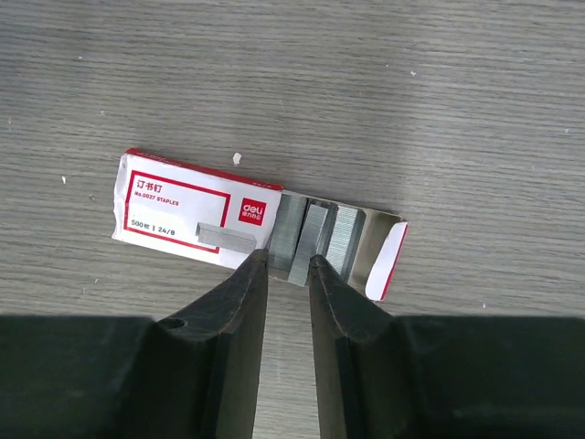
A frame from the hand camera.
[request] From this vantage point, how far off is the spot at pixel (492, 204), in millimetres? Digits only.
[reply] 157
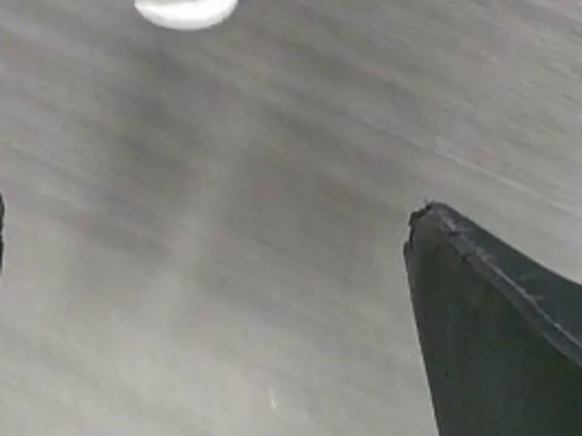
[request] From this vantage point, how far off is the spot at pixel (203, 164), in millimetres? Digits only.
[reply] 234
